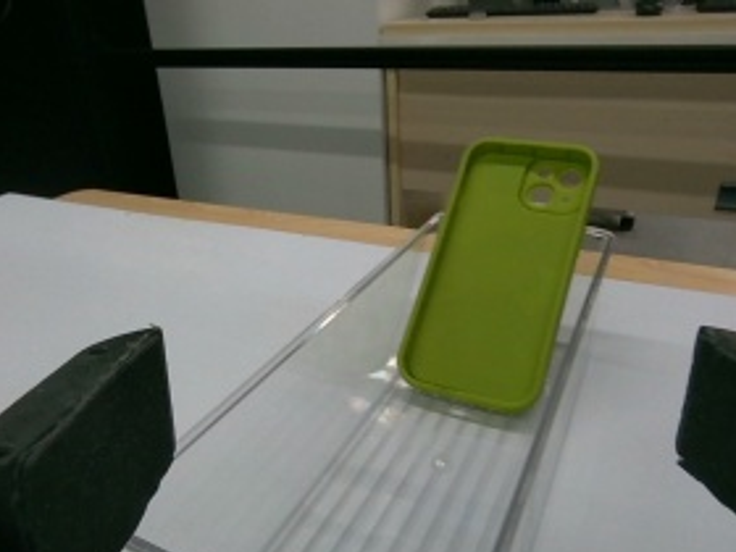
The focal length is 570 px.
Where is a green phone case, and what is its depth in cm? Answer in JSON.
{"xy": [498, 274], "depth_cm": 31.1}
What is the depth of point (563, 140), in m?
1.38
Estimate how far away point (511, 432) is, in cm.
27.4
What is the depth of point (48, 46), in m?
1.34
